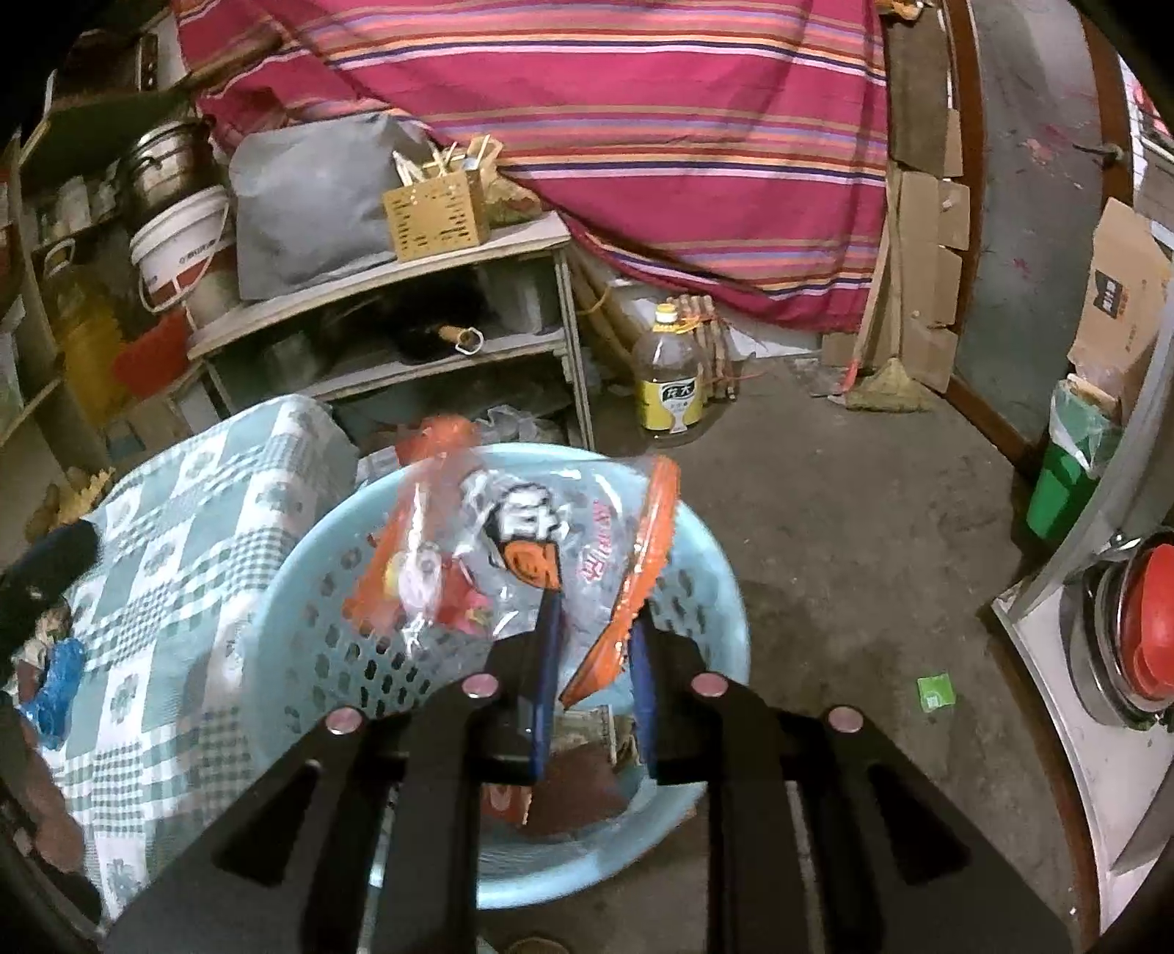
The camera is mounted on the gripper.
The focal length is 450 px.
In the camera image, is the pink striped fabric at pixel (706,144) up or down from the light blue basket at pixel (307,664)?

Up.

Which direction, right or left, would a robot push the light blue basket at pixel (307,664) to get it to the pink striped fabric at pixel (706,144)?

Right.

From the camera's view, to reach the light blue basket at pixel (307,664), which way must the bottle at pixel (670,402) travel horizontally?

Left.

